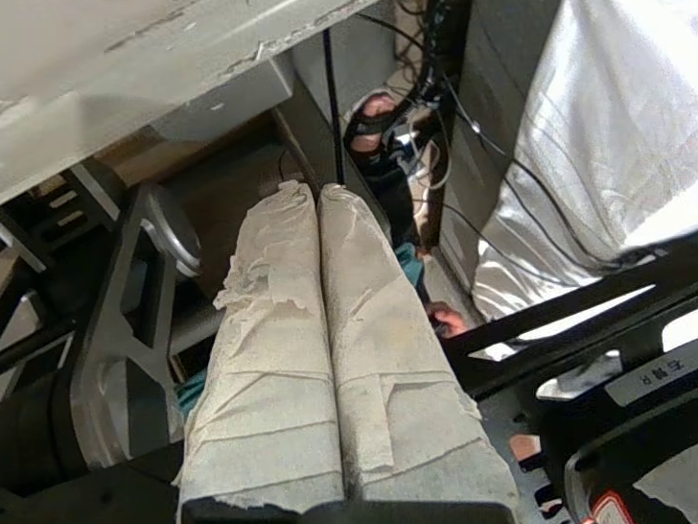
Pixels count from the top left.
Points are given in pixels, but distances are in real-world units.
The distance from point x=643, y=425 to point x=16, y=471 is 289 millimetres.
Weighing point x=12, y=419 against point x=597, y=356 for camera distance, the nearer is point x=597, y=356.
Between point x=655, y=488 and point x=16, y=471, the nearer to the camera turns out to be point x=655, y=488.
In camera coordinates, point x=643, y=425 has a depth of 241 millimetres.
